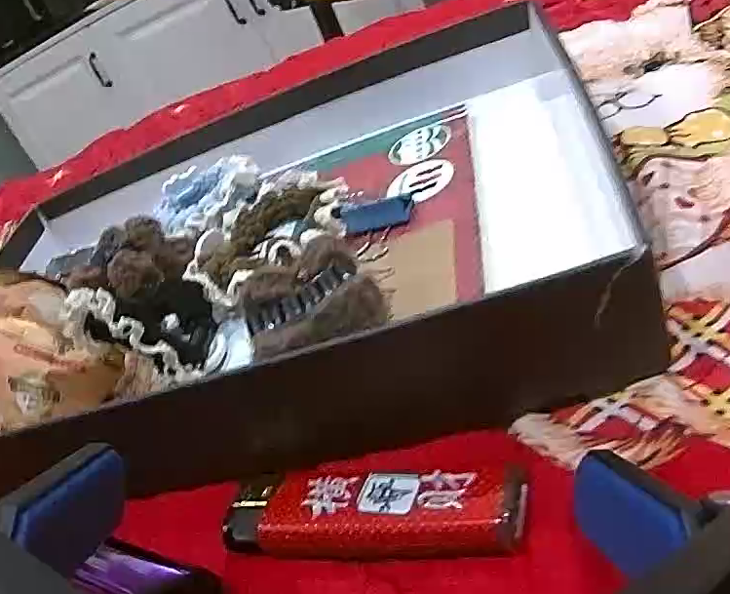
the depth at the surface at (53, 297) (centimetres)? 33.1
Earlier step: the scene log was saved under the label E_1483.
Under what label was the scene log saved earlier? The scene log was saved under the label E_1483.
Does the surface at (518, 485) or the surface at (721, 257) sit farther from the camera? surface at (721, 257)
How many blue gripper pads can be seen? Two blue pads.
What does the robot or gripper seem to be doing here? It seems to be lining up to pick up the red item with white characters, perhaps to put it in the open box.
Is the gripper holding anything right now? No, its jaws are open and nothing is gripped between them.
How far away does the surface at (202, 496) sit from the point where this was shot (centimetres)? 21.6
